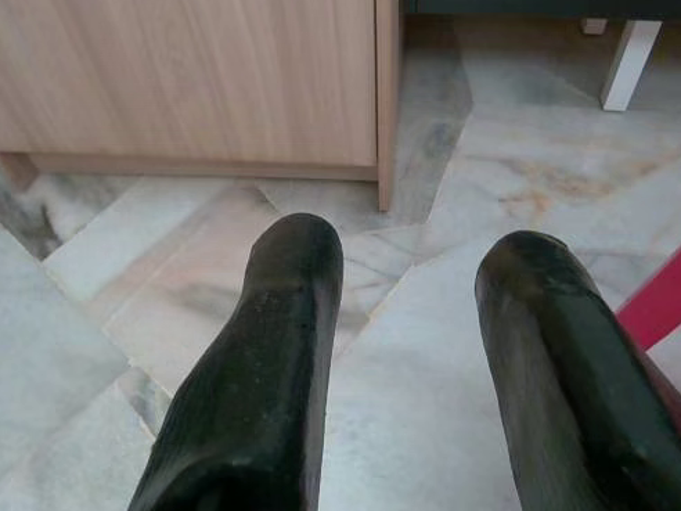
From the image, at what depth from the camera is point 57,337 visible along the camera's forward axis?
0.720 meters

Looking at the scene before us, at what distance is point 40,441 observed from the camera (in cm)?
64.3

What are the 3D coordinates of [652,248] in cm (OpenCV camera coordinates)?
(42.6, -0.9, 74.4)

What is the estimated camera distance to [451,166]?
859 millimetres

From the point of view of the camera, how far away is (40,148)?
0.790 meters

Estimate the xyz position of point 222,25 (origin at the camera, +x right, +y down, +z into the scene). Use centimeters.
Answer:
(-12.7, -24.6, 59.8)

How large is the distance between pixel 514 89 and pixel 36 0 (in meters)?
0.726

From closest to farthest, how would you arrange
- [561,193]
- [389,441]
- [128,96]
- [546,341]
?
[546,341] → [389,441] → [128,96] → [561,193]

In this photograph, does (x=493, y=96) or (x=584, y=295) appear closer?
(x=584, y=295)

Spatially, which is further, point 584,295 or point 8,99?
point 8,99

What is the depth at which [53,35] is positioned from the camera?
25.00 inches

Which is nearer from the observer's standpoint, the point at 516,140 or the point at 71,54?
the point at 71,54

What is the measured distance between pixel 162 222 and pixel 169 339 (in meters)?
0.197

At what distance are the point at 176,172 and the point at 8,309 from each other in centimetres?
28.2

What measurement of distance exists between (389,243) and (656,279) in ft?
1.232

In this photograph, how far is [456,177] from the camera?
33.25 inches

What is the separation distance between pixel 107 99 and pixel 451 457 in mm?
585

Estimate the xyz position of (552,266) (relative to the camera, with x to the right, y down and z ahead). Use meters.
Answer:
(0.032, 0.002, 0.084)

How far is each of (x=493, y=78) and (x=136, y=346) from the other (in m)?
0.733

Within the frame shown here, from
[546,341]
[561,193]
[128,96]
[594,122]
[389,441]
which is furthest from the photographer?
[594,122]

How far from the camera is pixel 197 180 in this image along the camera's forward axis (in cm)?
86.9

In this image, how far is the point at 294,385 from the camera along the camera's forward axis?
0.202 ft

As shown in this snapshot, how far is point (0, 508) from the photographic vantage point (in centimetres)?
60.5
